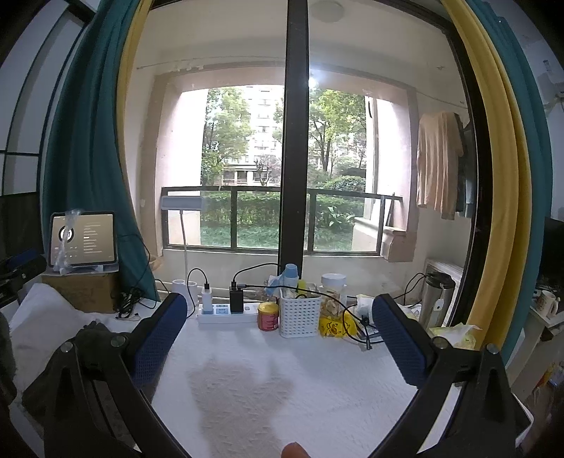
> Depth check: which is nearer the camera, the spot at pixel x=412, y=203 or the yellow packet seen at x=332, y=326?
yellow packet seen at x=332, y=326
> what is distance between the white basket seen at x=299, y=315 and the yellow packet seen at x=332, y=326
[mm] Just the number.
89
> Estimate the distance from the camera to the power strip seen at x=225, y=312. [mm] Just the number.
559
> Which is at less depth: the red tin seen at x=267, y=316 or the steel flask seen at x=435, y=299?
steel flask
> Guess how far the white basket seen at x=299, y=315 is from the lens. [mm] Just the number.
486
